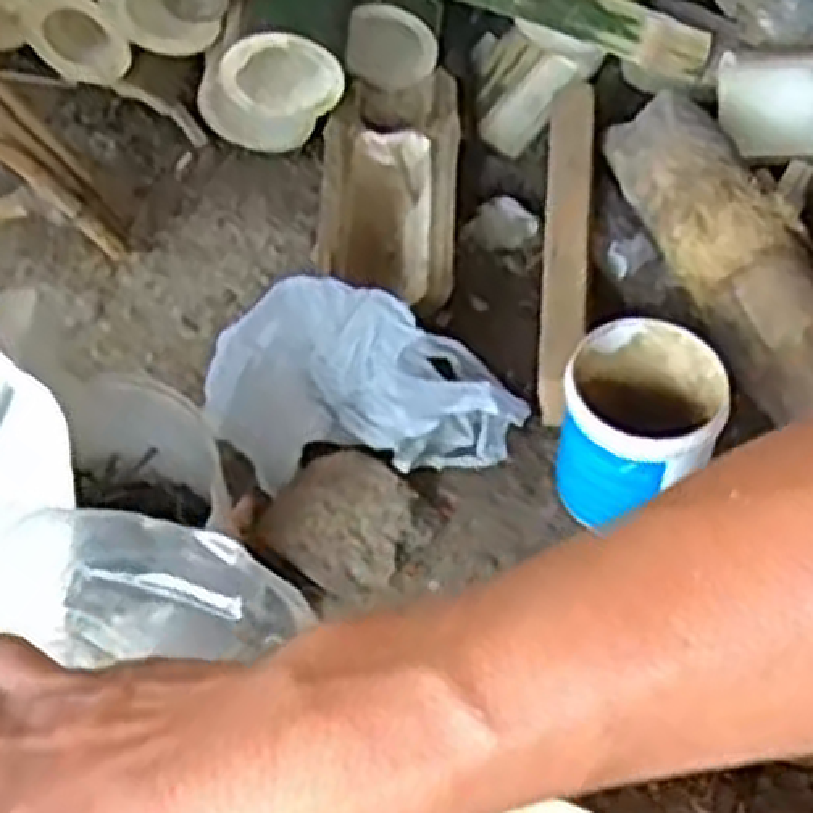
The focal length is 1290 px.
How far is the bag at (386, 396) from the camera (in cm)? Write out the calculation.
Edge pixels: (216, 436), (523, 401)
Actual size ~ 19.6 cm
Apparent size = sqrt((523 - 216)**2 + (436 - 401)**2) = 309 px
Distance = focal length * actual size / apparent size = 1290 * 19.6 / 309 = 81.8 cm
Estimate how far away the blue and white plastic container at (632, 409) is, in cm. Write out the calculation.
Edge pixels: (624, 317), (624, 517)
Actual size ~ 12.3 cm
Apparent size = 517 - 317 = 200 px
Distance = focal length * actual size / apparent size = 1290 * 12.3 / 200 = 79.3 cm
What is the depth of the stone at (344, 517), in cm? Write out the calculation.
Edge pixels: (270, 500), (391, 585)
Actual size ~ 9.0 cm
Apparent size = sqrt((391 - 270)**2 + (585 - 500)**2) = 148 px
Distance = focal length * actual size / apparent size = 1290 * 9.0 / 148 = 78.4 cm
